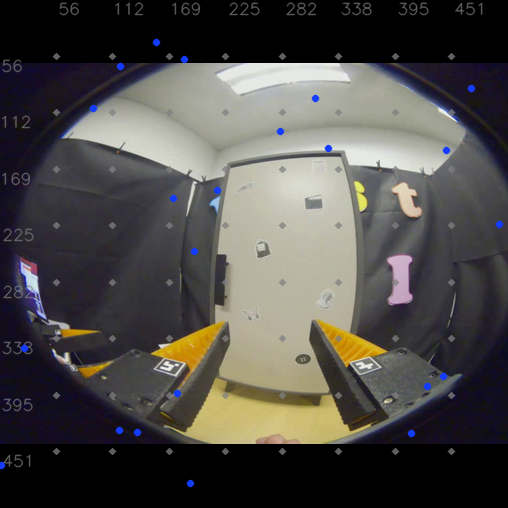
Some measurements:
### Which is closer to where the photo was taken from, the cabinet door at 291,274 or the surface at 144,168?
the cabinet door at 291,274

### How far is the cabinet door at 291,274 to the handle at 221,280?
7.5 inches

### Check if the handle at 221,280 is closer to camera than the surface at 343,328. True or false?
false

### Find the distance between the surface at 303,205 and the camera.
16.2 inches

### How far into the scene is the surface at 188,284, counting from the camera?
50.5 inches

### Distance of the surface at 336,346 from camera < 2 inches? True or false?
false

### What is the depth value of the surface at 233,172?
20.6 inches

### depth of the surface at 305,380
13.1 inches

